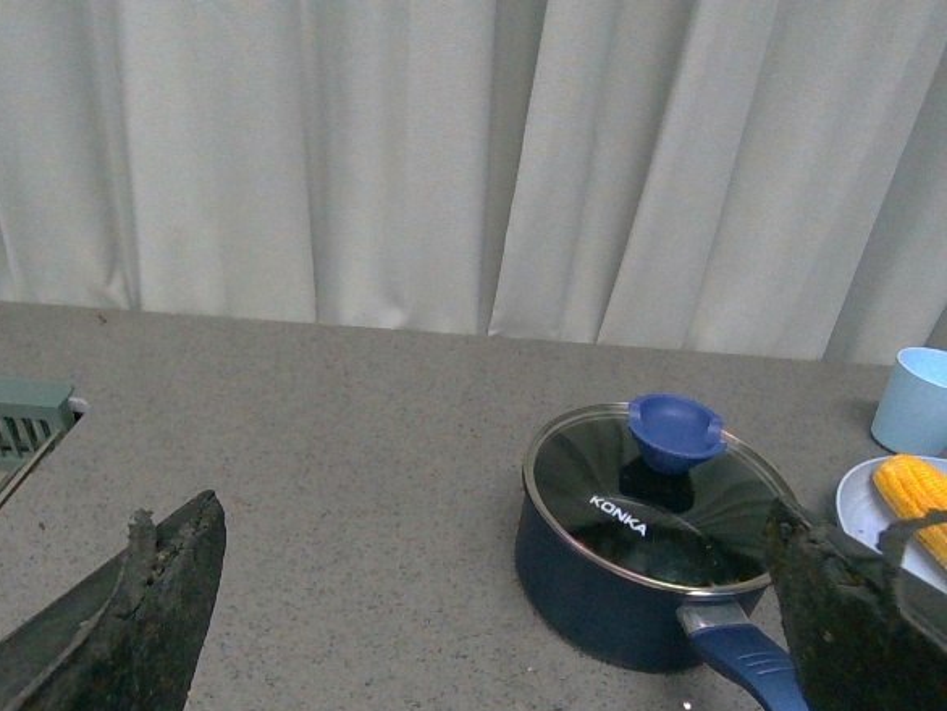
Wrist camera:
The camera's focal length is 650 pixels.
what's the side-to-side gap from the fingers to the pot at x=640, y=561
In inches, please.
4.2 in right

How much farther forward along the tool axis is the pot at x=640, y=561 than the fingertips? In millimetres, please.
about 181 mm

